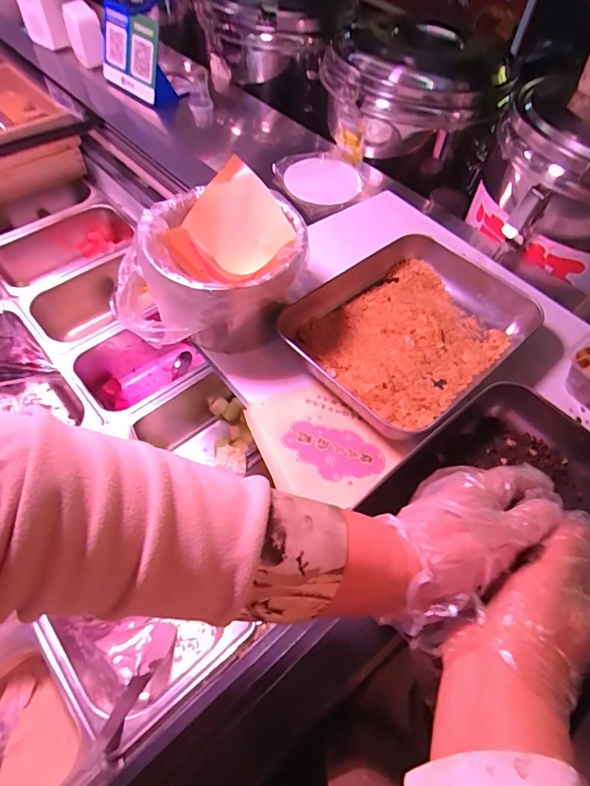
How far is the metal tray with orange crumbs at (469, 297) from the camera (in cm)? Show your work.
Endpoints: (339, 400), (476, 265)
True span ~ 21.8 cm
Span in the image = sqrt((476 - 339)**2 + (400 - 265)**2) = 192 px
Focal length ~ 450 px
Depth = focal length * true span / span in the image = 450 * 21.8 / 192 = 51.1 cm
